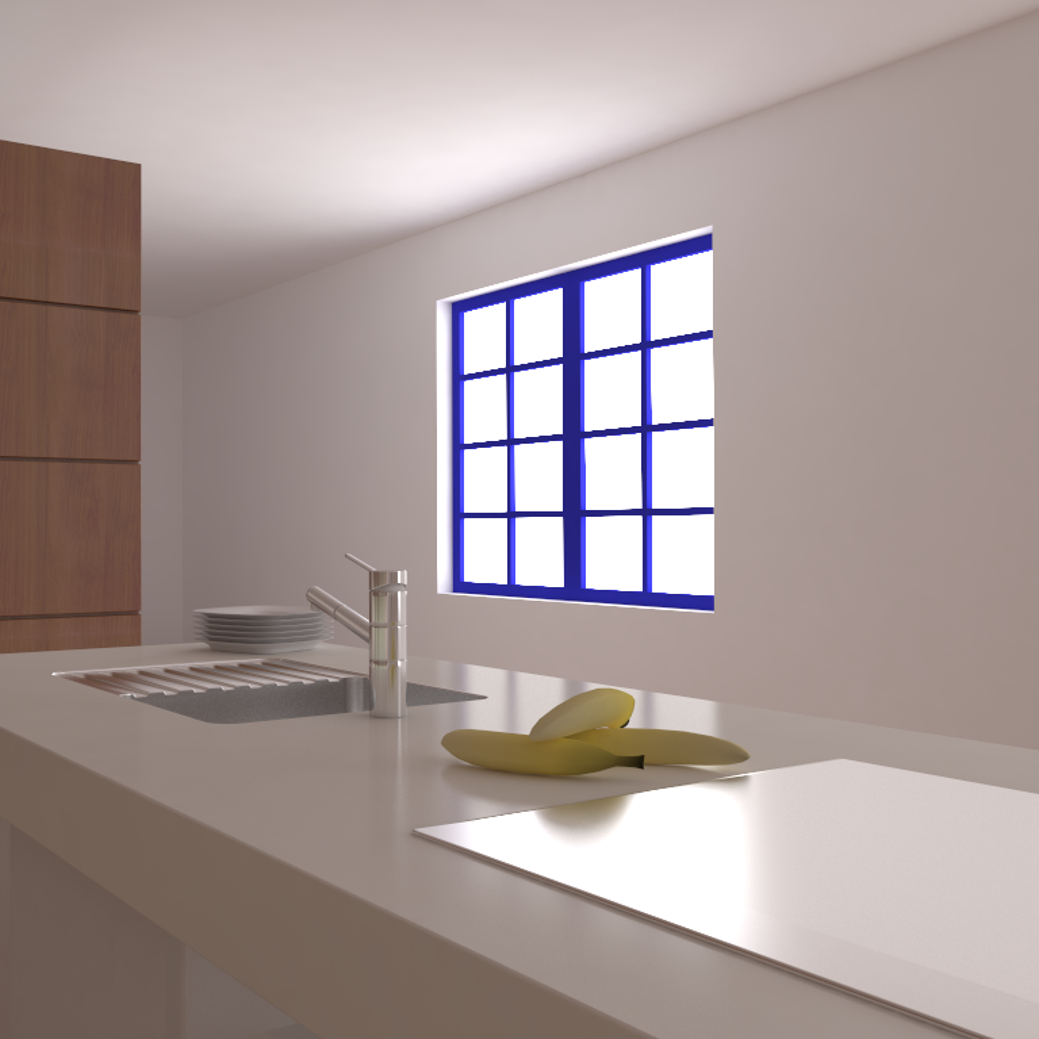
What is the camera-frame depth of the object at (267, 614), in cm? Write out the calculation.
Opposite edges: (194, 616), (325, 616)
Real size across the line of sight ≈ 24.1 cm
Size in the image = 325 - 194 = 131 px
Focal length ≈ 1200 px
Distance = focal length * real size / size in the image = 1200 * 24.1 / 131 = 220.8 cm
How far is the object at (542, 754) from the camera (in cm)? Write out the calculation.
Opposite edges: (443, 745), (643, 765)
Real size across the line of sight ≈ 18.2 cm
Size in the image = sqrt((643 - 443)^2 + (765 - 745)^2) = 201 px
Distance = focal length * real size / size in the image = 1200 * 18.2 / 201 = 108.7 cm
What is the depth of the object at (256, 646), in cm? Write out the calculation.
Opposite edges: (206, 644), (321, 643)
Real size across the line of sight ≈ 21.3 cm
Size in the image = sqrt((321 - 206)^2 + (644 - 643)^2) = 115 px
Distance = focal length * real size / size in the image = 1200 * 21.3 / 115 = 222.3 cm
